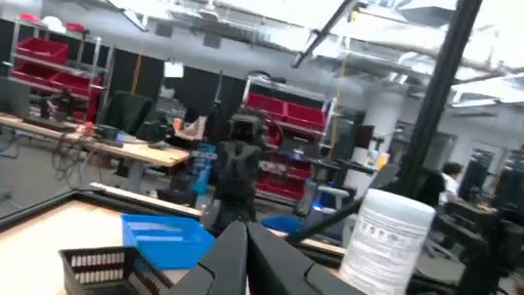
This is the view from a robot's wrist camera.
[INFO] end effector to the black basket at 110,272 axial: 30.1 cm
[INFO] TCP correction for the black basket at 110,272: 16.3 cm left / 22.6 cm down
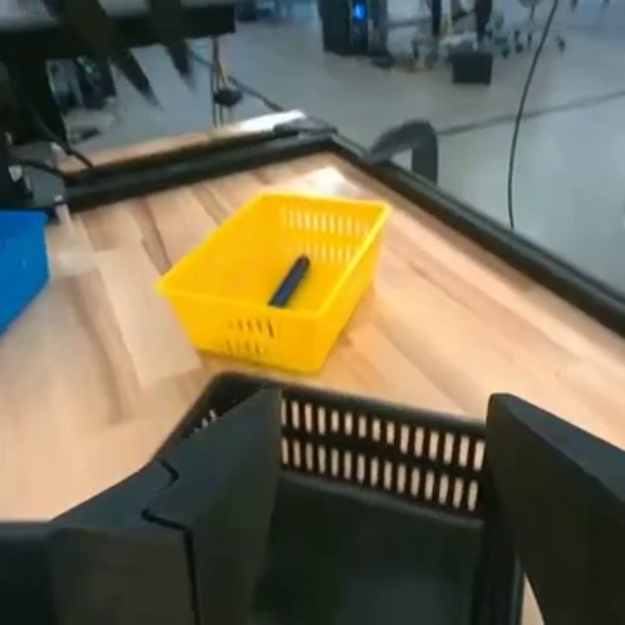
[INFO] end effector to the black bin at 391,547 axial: 11.2 cm
